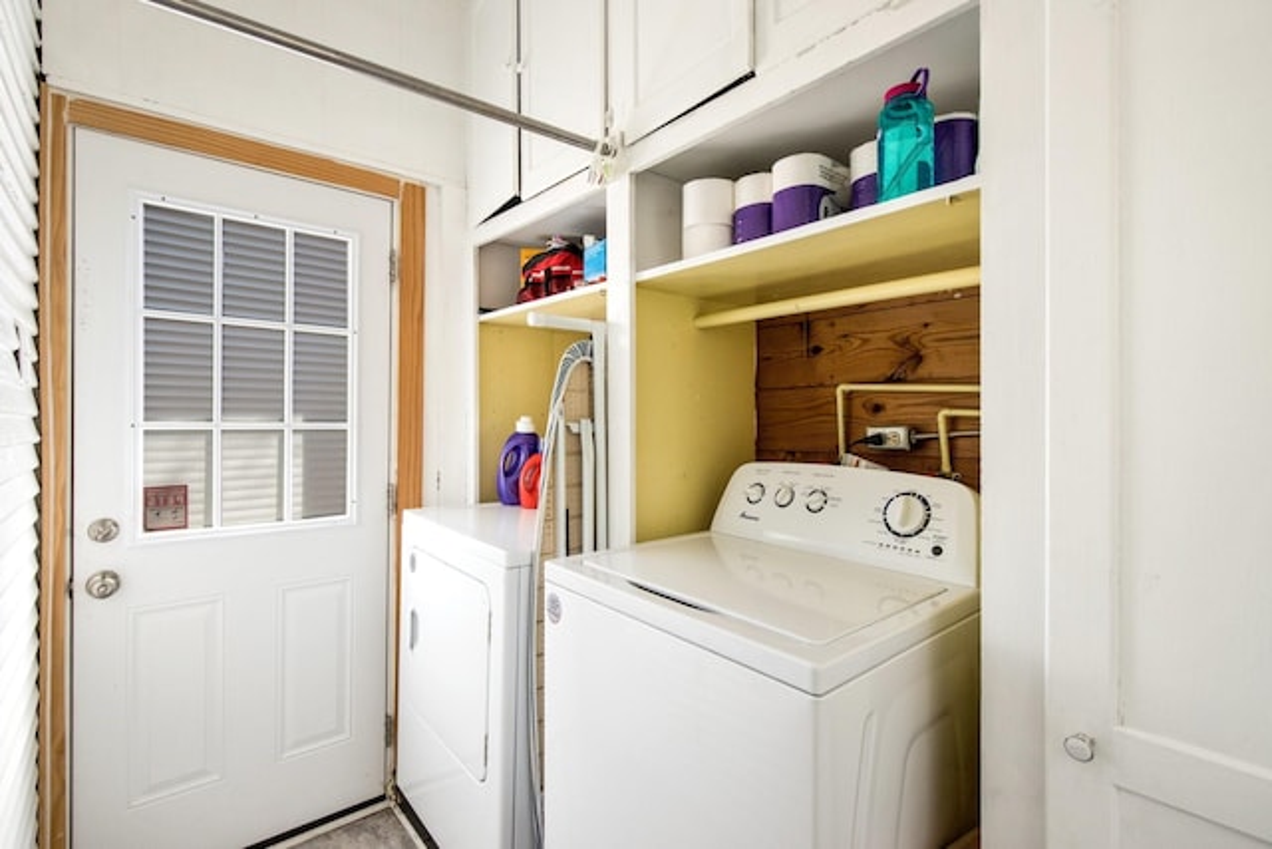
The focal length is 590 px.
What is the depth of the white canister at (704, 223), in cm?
139.6
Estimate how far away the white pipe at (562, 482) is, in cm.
152.3
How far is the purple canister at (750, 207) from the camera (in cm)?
131.6
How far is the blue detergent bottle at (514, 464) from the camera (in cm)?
214.3
